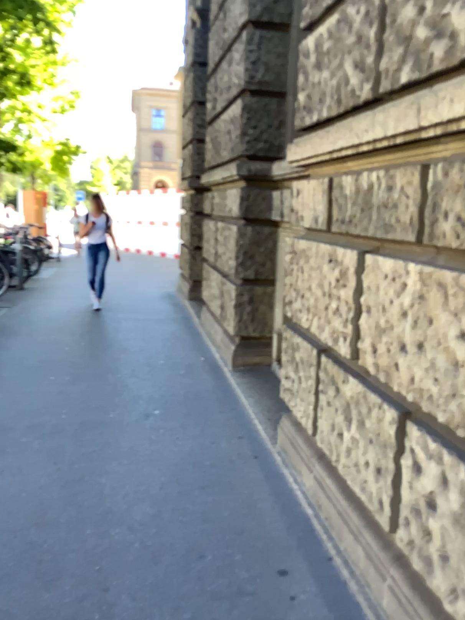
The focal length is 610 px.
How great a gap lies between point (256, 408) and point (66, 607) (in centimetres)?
227

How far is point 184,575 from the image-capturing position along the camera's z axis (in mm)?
2416

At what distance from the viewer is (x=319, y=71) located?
2.93m

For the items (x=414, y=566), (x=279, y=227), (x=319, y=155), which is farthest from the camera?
(x=279, y=227)

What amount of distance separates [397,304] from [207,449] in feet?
6.47

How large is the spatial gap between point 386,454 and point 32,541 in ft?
5.22

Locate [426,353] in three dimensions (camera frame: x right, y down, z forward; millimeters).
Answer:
(589, 134, 1847)

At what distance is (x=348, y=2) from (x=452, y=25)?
0.96 m

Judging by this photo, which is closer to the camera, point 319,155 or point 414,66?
point 414,66

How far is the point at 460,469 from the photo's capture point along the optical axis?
5.41 ft

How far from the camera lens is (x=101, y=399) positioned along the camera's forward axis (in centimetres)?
453

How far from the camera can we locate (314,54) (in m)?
2.99

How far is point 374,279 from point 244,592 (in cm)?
129

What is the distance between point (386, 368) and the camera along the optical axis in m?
2.14

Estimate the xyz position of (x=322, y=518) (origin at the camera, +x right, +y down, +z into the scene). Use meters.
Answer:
(0.40, 0.93, 2.71)

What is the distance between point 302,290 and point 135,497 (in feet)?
4.40

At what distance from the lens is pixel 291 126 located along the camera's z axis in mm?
4797

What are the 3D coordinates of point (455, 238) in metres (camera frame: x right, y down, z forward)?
(0.61, -0.20, 1.68)

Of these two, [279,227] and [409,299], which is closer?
[409,299]

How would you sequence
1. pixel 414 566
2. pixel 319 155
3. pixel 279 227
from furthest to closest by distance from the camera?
pixel 279 227, pixel 319 155, pixel 414 566

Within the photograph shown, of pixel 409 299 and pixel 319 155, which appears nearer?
pixel 409 299

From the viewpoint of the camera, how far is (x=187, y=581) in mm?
2381

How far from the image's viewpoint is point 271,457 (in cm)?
354
